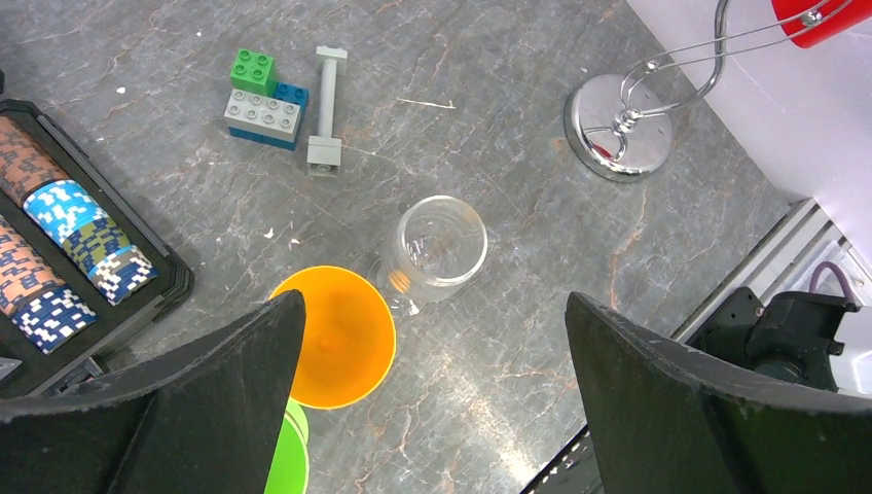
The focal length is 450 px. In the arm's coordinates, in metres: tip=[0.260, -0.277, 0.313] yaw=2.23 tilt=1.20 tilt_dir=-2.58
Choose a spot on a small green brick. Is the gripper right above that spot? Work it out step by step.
Small green brick: at (252, 72)
Going straight down, the gripper lands at: (386, 342)
Error right in the image ≈ -0.120 m
Error up in the image ≈ 0.251 m
Image right, in the arm's axes = (cos(yaw), sin(yaw)) = (cos(2.23), sin(2.23)) = (-0.612, 0.790)
Image up, in the arm's axes = (-sin(yaw), cos(yaw)) = (-0.790, -0.612)
Move = error right · image right + error up · image up = -0.120 · (-0.612, 0.790) + 0.251 · (-0.790, -0.612) = (-0.125, -0.248) m
Goal = tip + move = (0.260, -0.277) + (-0.125, -0.248) = (0.135, -0.525) m
Distance to move = √((-0.125)² + (-0.248)²) = 0.278 m
Lined up (within 0.02 m)? 0.278 ≥ 0.02, so no
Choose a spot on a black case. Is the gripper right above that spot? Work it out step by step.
Black case: at (122, 319)
Going straight down, the gripper lands at: (386, 342)
Error right in the image ≈ -0.191 m
Error up in the image ≈ 0.024 m
Image right, in the arm's axes = (cos(yaw), sin(yaw)) = (cos(2.23), sin(2.23)) = (-0.612, 0.790)
Image up, in the arm's axes = (-sin(yaw), cos(yaw)) = (-0.790, -0.612)
Move = error right · image right + error up · image up = -0.191 · (-0.612, 0.790) + 0.024 · (-0.790, -0.612) = (0.098, -0.166) m
Goal = tip + move = (0.260, -0.277) + (0.098, -0.166) = (0.358, -0.443) m
Distance to move = √(0.098² + (-0.166)²) = 0.193 m
Lined up (within 0.02 m)? 0.193 ≥ 0.02, so no
